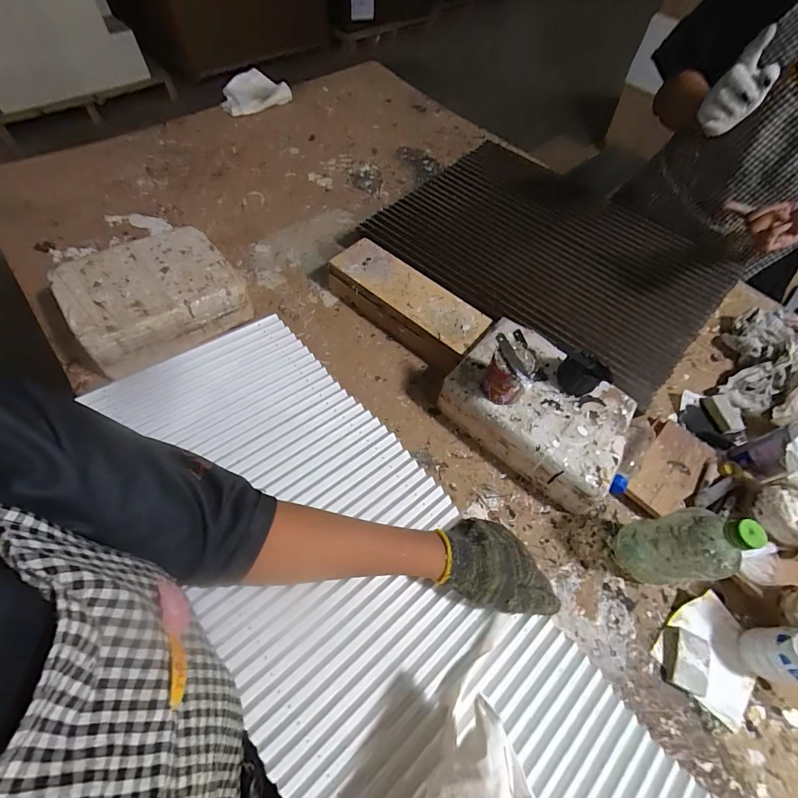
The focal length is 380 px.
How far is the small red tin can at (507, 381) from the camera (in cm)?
54.1
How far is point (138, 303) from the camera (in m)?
0.562
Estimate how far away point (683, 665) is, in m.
0.471
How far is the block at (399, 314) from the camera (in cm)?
70.1
